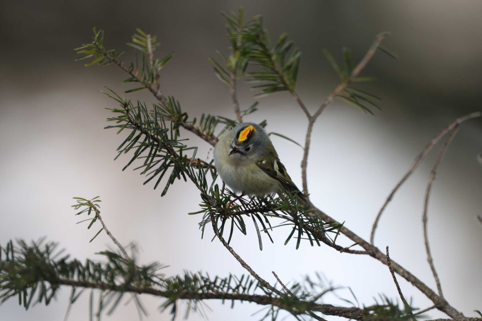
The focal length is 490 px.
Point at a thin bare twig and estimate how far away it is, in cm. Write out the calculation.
Location: (426, 206)
Endpoints: (440, 297), (453, 126)
Size in pixels = sqrt((453 - 440)^2 + (297 - 126)^2) = 171 px
Real size: about 11.1 cm
Depth = focal length * real size / size in pixels = 490 * 11.1 / 171 = 31.8 cm
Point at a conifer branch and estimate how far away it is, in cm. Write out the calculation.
Location: (395, 266)
Endpoints: (311, 204), (463, 317)
Size in pixels = sqrt((463 - 311)^2 + (317 - 204)^2) = 189 px
Real size: about 11.3 cm
Depth = focal length * real size / size in pixels = 490 * 11.3 / 189 = 29.3 cm
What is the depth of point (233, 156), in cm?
40.0
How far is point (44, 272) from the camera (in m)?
0.200
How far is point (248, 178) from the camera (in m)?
0.394
